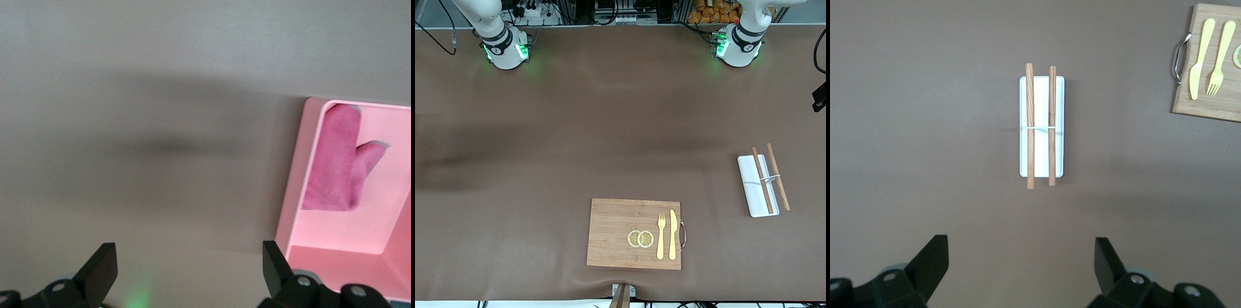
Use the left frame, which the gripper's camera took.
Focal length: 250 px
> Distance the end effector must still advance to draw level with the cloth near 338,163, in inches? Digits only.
9.6
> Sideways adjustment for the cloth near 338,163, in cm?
22.9 right
